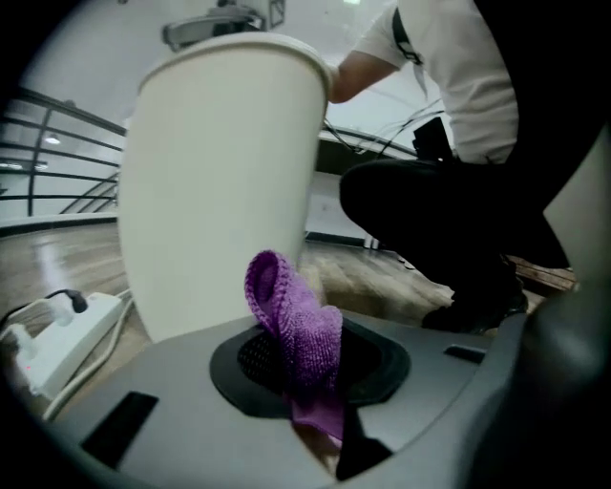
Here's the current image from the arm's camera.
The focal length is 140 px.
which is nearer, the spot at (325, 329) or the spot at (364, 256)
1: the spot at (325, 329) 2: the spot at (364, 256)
1

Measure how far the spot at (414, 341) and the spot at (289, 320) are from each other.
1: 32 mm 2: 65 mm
2

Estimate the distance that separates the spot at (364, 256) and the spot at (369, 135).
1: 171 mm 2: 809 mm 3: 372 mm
2

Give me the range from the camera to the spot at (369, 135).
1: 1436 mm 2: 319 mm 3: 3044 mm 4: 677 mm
4

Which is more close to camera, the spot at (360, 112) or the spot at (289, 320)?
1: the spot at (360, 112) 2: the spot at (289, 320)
2

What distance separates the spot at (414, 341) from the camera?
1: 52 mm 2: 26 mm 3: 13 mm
1

